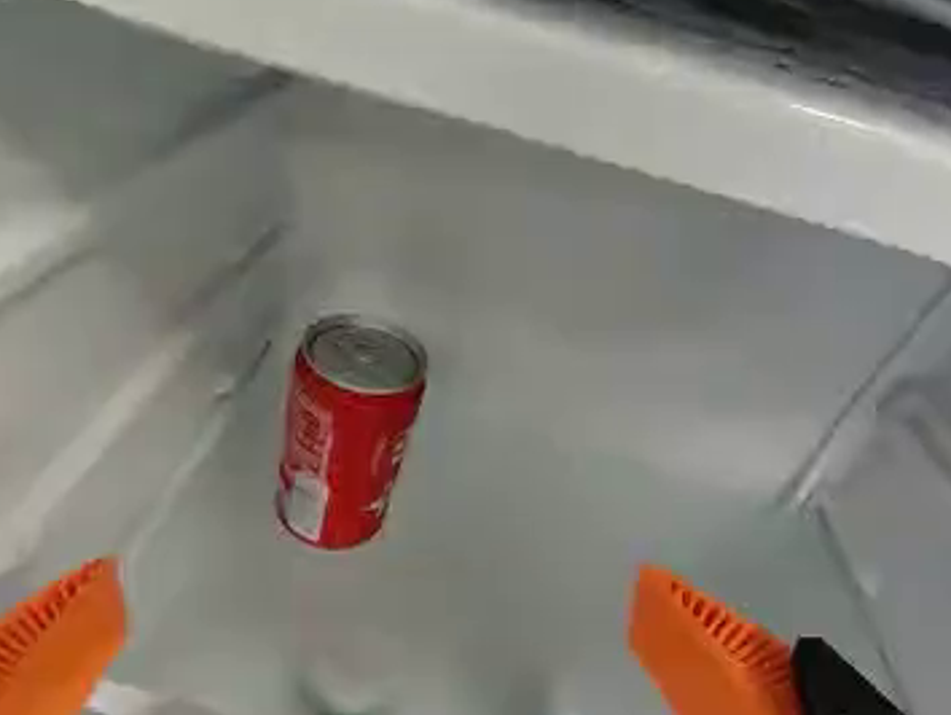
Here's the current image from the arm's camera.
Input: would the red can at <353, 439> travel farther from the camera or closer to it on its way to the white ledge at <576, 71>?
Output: closer
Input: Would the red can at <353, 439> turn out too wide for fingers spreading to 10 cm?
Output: No.
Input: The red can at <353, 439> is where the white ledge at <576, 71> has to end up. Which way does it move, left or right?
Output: left
